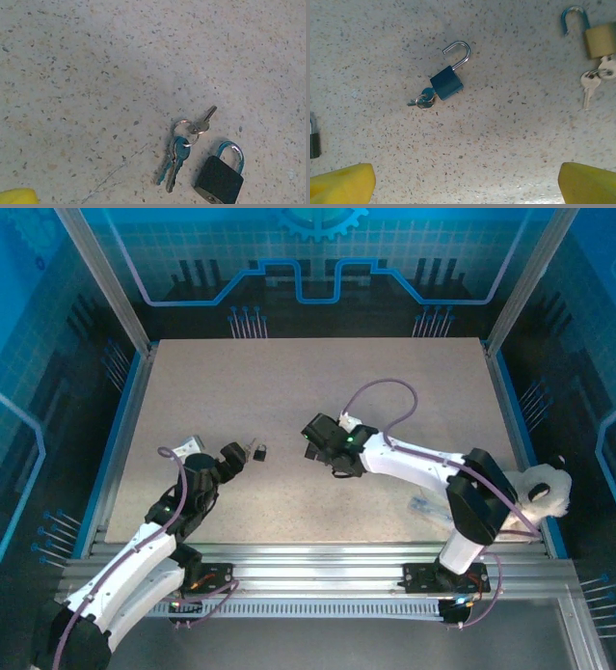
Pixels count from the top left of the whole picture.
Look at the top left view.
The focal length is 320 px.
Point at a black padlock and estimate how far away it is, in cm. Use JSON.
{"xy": [219, 179], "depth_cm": 23.0}
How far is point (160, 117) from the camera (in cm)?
23.7
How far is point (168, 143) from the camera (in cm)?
23.2
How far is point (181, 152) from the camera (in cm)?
23.1
